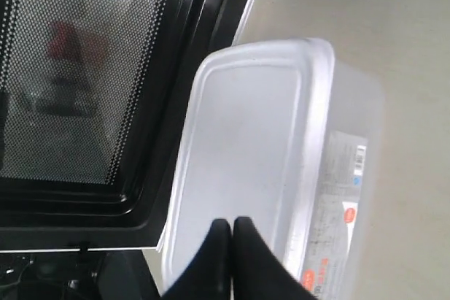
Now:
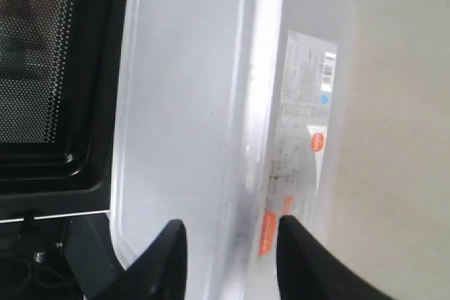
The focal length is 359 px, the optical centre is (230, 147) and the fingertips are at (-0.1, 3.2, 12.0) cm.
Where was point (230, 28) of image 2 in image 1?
[286, 124]
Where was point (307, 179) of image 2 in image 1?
[340, 245]
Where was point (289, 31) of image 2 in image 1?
[331, 130]
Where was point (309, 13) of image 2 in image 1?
[346, 116]
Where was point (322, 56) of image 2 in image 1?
[355, 148]
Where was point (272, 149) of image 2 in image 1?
[314, 220]
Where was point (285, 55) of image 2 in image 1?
[327, 149]
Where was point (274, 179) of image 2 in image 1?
[315, 244]
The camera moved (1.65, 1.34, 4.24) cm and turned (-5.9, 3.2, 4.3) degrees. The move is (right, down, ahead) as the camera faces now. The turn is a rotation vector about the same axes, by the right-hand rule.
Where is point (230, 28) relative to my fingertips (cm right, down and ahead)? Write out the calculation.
Same point in image 1: (286, 124)
Lens distortion: small
With the camera's turn undone = (286, 124) rotated by (5.9, -3.2, -4.3) degrees = (263, 83)
Disparity in y = 83 − 28 = 55 px
Pixels from centre = 83 − 147 = -64 px
Depth = (focal length × move down − pixels from centre × move ahead) / disparity = (359 × 1.34 − (-64) × 4.24) / 55 = (481.06 − (-271.36)) / 55 = 752.42 / 55 = 13.7 cm
Right of the camera = (x − centre x) × depth / focal length = (230 − 230) × 13.7 / 359 = 0.0 cm
Down from the camera = (y − centre y) × depth / focal length = (28 − 147) × 13.7 / 359 = -4.5 cm
From the fingertips = (right, down, depth) − fingertips = (0.0, -4.5, 13.7) − (-0.1, 3.2, 12.0) = (0.1, -7.7, 1.7) cm
Between the fingers? no
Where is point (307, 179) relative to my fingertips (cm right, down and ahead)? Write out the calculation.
Same point in image 1: (340, 245)
Lens distortion: small, but there's too little parallax to triangulate reliably
Estimated depth ≈ 15.5 cm
Right of the camera = (x − centre x) × depth / focal length = (307 − 230) × 15.5 / 359 = 3.3 cm
Down from the camera = (y − centre y) × depth / focal length = (179 − 147) × 15.5 / 359 = 1.4 cm
From the fingertips = (right, down, depth) − fingertips = (3.3, 1.4, 15.5) − (-0.1, 3.2, 12.0) = (3.4, -1.8, 3.5) cm
Between the fingers? no
